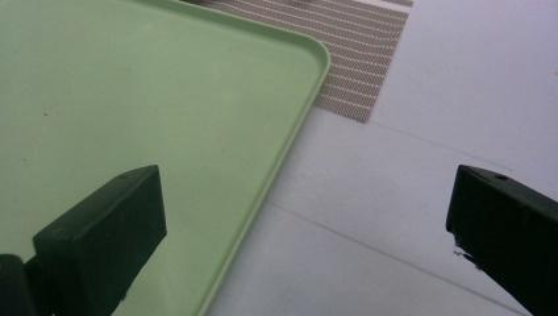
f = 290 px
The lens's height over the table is seven inches.
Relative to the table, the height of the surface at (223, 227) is zero inches.
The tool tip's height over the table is three inches.
